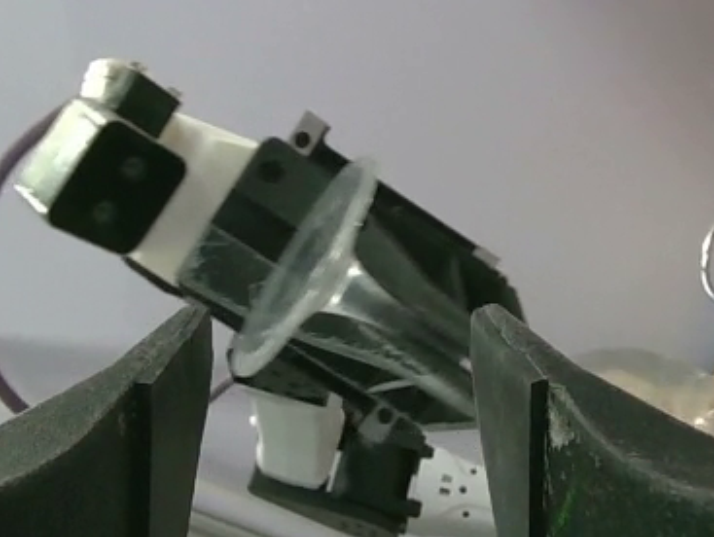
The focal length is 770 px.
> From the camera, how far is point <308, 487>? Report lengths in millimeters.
Roughly 579mm.
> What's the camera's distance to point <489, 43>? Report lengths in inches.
Roughly 32.2in.
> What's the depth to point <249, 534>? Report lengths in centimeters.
Roughly 90.0cm.
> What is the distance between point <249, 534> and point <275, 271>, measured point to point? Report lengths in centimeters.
Roughly 73.2cm.
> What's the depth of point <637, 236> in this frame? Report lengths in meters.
Roughly 0.866m.
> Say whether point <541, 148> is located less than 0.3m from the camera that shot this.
No.
